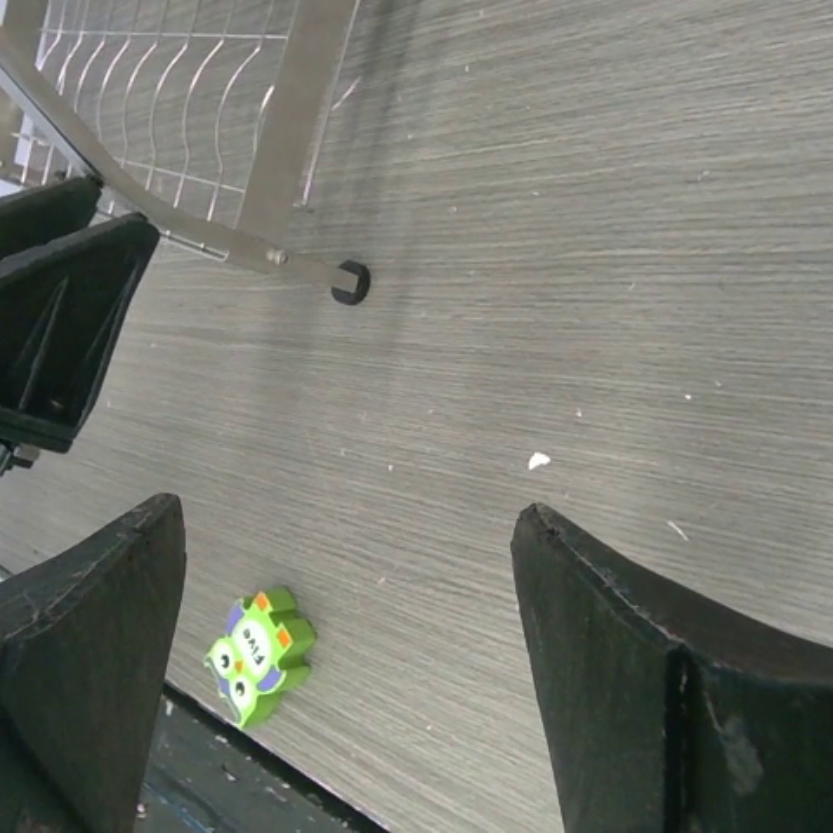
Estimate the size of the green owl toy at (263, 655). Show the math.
Real size ~ 5.5 cm
Endpoints: (238, 603), (282, 693)
Apparent size = sqrt((282 - 238)**2 + (693 - 603)**2) = 100 px
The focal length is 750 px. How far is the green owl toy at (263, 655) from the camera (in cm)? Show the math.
Depth = focal length * real size / apparent size = 750 * 5.5 / 100 = 41.2 cm
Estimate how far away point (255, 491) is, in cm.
44.7
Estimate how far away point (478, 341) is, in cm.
34.9
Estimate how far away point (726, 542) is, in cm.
27.0
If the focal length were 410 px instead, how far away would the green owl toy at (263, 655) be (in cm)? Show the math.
Depth = focal length * real size / apparent size = 410 * 5.5 / 100 = 22.6 cm
